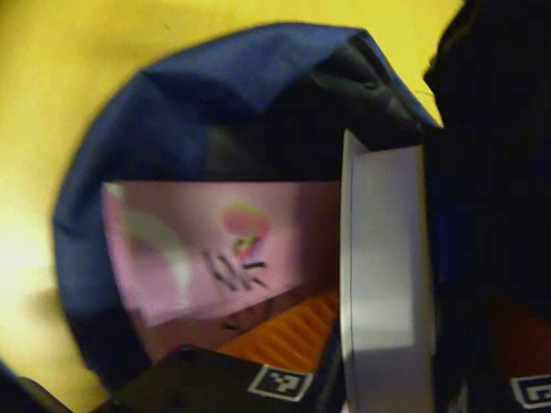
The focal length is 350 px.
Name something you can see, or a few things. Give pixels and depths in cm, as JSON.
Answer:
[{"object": "white book", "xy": [385, 308], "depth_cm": 9.6}]

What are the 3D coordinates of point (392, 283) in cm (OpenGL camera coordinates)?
(3.3, -2.7, -9.9)

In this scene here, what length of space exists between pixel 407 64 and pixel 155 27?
280 millimetres

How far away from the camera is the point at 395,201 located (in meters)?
0.11

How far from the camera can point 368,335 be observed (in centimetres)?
9.4

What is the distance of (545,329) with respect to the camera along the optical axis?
0.07 meters

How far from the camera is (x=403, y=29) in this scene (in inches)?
13.36

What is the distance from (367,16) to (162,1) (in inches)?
8.80

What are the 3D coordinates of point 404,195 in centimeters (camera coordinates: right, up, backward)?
(4.2, 0.4, -10.9)

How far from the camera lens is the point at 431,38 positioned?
378 millimetres

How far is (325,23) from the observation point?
0.27 m

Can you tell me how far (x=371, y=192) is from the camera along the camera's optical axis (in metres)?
0.12

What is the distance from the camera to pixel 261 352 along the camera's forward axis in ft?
0.29
